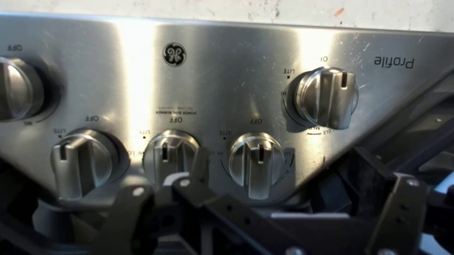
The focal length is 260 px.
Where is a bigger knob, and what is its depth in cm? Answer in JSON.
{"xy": [325, 94], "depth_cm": 17.1}
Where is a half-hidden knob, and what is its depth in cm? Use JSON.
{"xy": [84, 158], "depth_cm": 16.9}
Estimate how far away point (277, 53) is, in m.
0.194
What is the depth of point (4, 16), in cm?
17.4
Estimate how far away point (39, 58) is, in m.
0.182
